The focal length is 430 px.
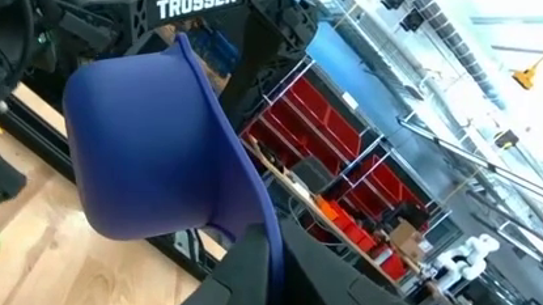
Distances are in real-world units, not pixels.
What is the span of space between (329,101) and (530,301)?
286.2 cm

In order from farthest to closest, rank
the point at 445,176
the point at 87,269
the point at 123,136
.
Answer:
1. the point at 445,176
2. the point at 87,269
3. the point at 123,136

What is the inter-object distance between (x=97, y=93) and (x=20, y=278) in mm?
353

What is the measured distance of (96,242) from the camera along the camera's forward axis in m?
0.525

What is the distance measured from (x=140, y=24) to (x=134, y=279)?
323mm

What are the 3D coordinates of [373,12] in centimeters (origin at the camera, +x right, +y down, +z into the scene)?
(97.6, -136.2, 432.4)

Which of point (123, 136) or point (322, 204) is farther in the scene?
point (322, 204)

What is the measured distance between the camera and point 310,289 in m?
0.071

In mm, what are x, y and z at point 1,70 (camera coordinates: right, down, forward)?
(-199, -61, 295)

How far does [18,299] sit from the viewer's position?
0.359 meters

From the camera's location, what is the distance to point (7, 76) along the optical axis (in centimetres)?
29.9

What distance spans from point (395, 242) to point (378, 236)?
0.796 feet

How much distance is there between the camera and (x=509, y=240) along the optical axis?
4740 mm

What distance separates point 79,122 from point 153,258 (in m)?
0.538

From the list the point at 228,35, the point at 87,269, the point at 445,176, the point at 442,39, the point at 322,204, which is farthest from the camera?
the point at 445,176

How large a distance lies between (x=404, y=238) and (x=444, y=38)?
1935 mm

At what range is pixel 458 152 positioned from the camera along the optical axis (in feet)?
15.641

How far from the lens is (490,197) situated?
489.7cm

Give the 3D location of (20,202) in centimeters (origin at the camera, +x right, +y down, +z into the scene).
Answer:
(-29.4, 5.8, 46.5)

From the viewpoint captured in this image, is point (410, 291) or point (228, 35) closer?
point (228, 35)

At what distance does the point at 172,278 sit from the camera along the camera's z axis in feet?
2.001

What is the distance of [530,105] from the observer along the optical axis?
4303mm

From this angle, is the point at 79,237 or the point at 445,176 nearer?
the point at 79,237
